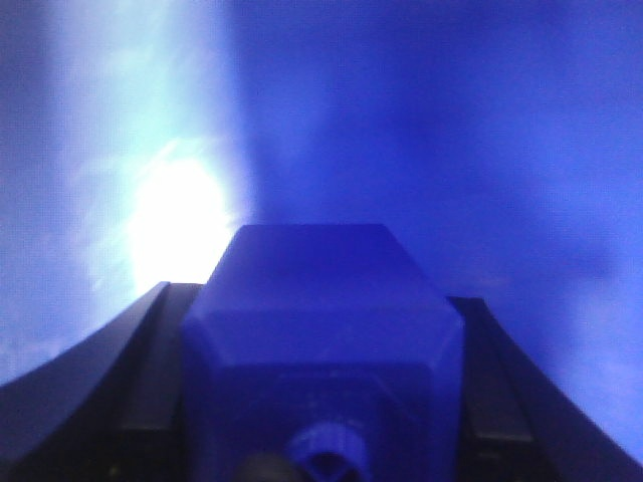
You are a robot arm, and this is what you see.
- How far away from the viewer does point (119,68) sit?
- 170 millimeters.
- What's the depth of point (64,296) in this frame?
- 170 millimeters.
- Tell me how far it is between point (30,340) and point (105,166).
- 65 millimeters.
